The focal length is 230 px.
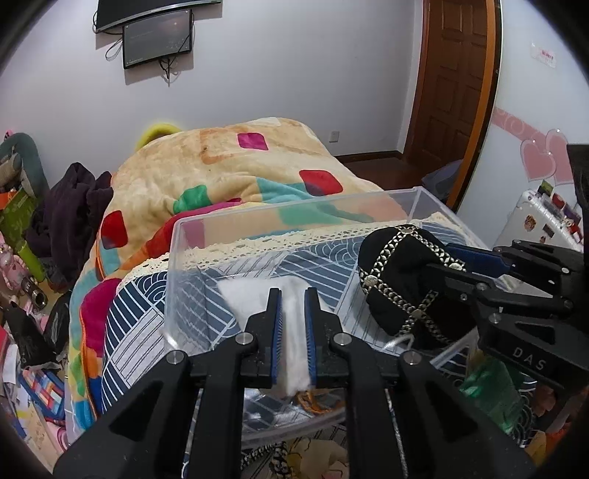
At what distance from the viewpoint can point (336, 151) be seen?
1.79 metres

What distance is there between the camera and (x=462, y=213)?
108.7cm

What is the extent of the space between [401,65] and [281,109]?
1.25 m

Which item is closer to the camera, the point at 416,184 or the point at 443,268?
the point at 443,268

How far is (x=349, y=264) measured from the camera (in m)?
0.23

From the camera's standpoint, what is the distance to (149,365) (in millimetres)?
136

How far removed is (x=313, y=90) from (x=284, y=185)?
1.28 metres

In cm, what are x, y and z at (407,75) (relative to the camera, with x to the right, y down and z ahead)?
(105.7, -152.5, 151.8)

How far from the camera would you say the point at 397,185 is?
1.69 m

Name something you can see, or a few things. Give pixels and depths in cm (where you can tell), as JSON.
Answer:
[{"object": "clear plastic bin", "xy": [295, 214]}, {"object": "black pouch", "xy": [398, 280], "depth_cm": 14.5}, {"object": "blanket", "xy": [228, 173], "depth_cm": 50.0}, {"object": "white pouch", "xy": [258, 295], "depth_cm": 14.2}]

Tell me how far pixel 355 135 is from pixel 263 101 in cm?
88.4

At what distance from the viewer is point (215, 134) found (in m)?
0.60

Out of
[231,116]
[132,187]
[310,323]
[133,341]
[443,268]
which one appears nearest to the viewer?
[310,323]

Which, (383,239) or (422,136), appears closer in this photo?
(383,239)

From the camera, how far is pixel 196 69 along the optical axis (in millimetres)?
928

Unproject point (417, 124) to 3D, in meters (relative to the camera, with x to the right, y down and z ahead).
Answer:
(1.162, -1.080, 1.720)

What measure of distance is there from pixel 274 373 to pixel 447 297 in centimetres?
12.5

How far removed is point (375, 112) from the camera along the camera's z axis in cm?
168.0
